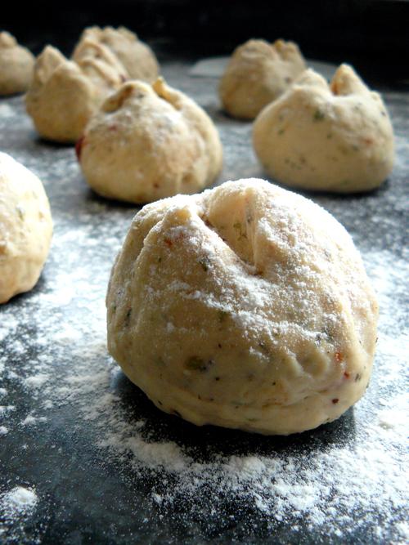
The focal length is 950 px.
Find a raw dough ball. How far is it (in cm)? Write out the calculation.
Pixel: (244, 310)
Opposite edges: (119, 256), (371, 366)
Apparent size = sqrt((371 - 119)**2 + (366 - 256)**2) = 275 px
True size ~ 7.0 cm
Depth = focal length * true size / apparent size = 950 * 7.0 / 275 = 24.2 cm
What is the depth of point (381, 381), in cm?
26.7
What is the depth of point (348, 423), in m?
0.253
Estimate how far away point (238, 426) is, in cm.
24.6
